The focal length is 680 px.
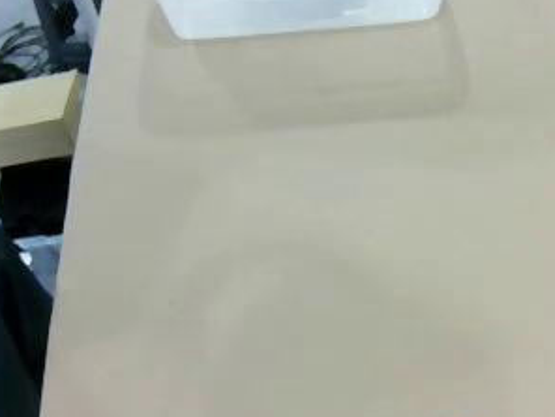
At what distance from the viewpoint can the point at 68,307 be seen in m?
0.58

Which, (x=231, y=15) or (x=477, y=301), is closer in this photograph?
(x=477, y=301)

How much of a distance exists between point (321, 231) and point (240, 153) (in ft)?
0.38

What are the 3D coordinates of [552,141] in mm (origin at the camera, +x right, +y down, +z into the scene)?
(265, -67, 622)

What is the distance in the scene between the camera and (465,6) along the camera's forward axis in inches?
28.71

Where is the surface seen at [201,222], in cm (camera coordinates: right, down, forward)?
(-6.8, 1.2, 61.0)

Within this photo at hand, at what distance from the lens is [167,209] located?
0.62 m

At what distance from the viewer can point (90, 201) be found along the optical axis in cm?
63.4

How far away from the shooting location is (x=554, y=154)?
614 mm

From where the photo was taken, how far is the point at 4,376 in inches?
29.67

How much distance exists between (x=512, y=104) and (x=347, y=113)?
0.545 feet

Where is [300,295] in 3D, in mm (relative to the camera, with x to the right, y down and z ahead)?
(20, 72, 561)

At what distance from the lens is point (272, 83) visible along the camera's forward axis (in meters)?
0.69

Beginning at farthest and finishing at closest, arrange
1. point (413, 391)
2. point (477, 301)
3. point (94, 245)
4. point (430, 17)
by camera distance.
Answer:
1. point (430, 17)
2. point (94, 245)
3. point (477, 301)
4. point (413, 391)

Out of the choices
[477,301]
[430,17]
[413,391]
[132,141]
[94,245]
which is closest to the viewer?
[413,391]

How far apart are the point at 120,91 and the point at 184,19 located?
101mm

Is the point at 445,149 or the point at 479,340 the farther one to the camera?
the point at 445,149

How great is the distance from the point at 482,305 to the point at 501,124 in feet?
0.63

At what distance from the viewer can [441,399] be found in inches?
19.77

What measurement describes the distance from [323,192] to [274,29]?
21.0 centimetres

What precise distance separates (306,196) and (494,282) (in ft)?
0.60

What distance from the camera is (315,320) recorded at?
0.55 metres

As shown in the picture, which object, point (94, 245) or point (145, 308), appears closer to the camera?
point (145, 308)
